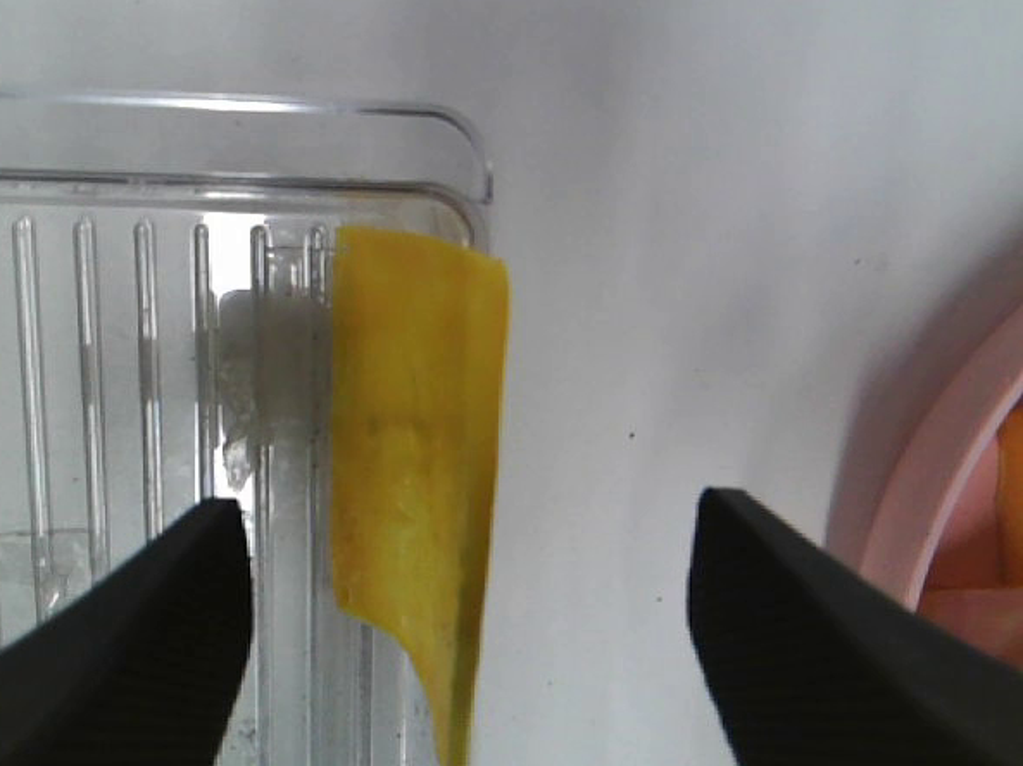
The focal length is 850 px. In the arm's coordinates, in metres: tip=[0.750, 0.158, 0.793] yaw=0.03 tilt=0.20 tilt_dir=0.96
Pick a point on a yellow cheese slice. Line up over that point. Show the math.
Yellow cheese slice: at (420, 302)
Going straight down, the gripper lands at: (440, 468)
Error right in the picture ≈ -0.004 m
Error up in the picture ≈ 0.030 m
Picture right, in the arm's axes = (cos(yaw), sin(yaw)) = (cos(0.03), sin(0.03)) = (1.000, 0.030)
Picture up, in the arm's axes = (-sin(yaw), cos(yaw)) = (-0.030, 1.000)
Move = error right · picture right + error up · picture up = -0.004 · (1.000, 0.030) + 0.030 · (-0.030, 1.000) = (-0.005, 0.030) m
Goal = tip + move = (0.750, 0.158) + (-0.005, 0.030) = (0.745, 0.188) m
Distance to move = √((-0.005)² + 0.030²) = 0.030 m
Lined up to begin with (within 0.02 m)? 0.030 ≥ 0.02, so no
